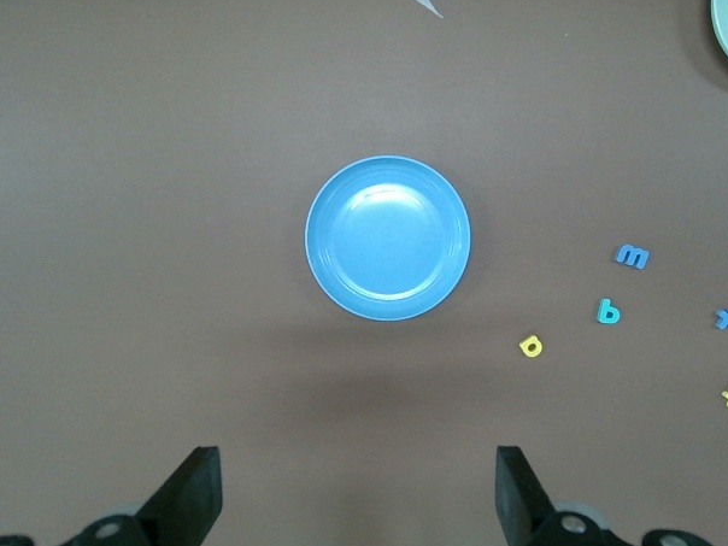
Cam-frame TCP up/down to face the blue plate seen at [387, 227]: up
the blue plate seen at [387, 227] ahead of fingertips along the gripper's pointing direction: 418 mm
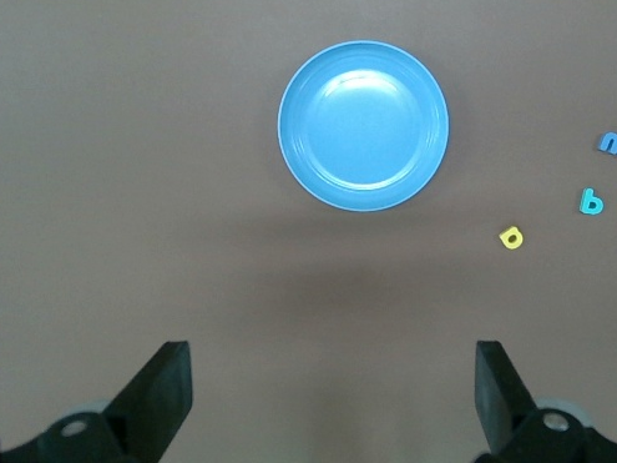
Cam-frame TCP up/down to face the blue plate seen at [363, 114]: up
the blue plate seen at [363, 114] ahead of fingertips along the gripper's pointing direction: 419 mm
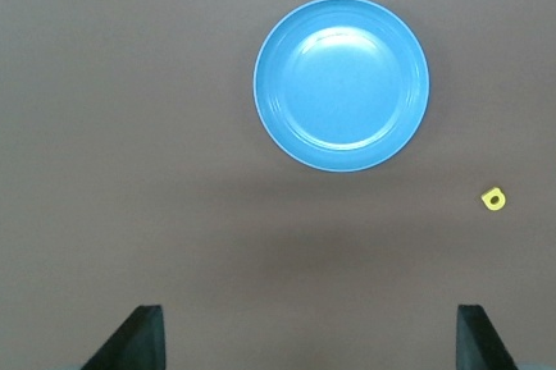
Cam-frame TCP up/down to face the blue plate seen at [341, 72]: up
the blue plate seen at [341, 72] ahead of fingertips along the gripper's pointing direction: 418 mm
